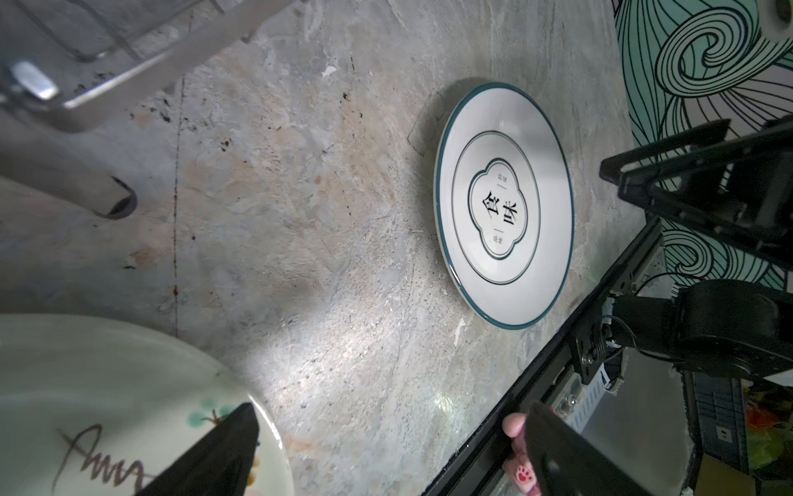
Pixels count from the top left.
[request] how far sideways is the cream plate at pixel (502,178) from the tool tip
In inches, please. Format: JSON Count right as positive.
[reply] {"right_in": 4.4}
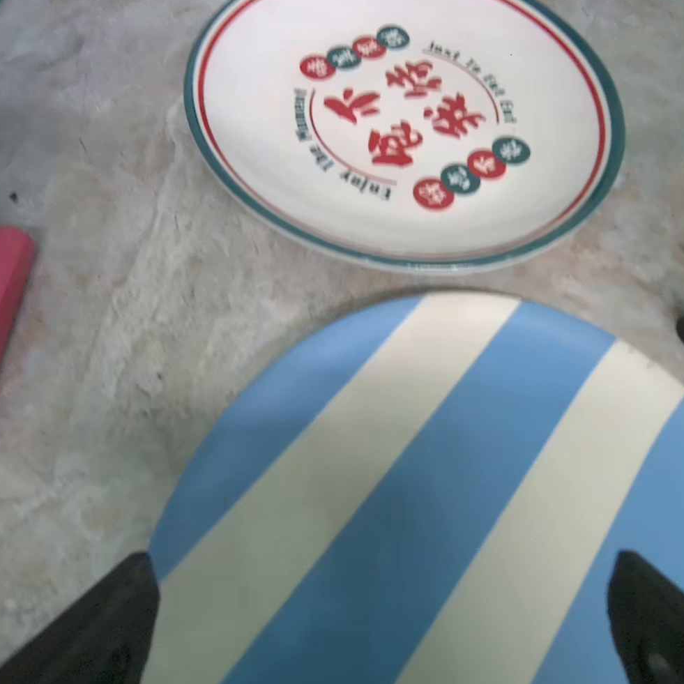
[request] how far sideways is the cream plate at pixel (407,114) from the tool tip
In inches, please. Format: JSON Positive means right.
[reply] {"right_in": 0.6}
